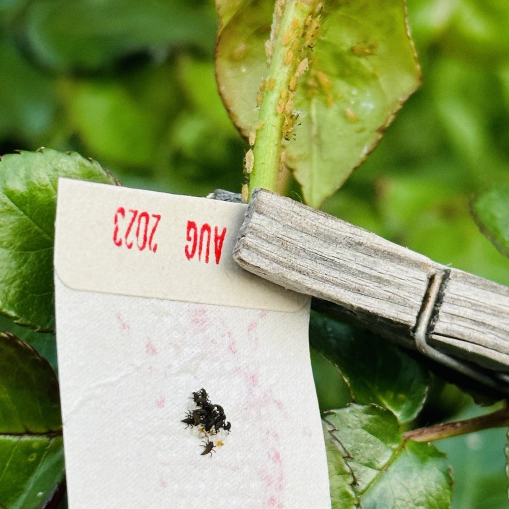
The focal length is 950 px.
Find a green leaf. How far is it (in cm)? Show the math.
Location: (371, 367)
Opposite edges: (310, 321), (422, 404)
Size in pixels = sqrt((422 - 310)^2 + (404 - 321)^2) = 139 px
True size ≈ 2.0 cm
Depth = focal length * true size / size in pixels = 950 * 2.0 / 139 = 13.7 cm
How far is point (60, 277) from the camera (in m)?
0.108
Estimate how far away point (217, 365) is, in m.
0.115
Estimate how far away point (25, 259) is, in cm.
12.0
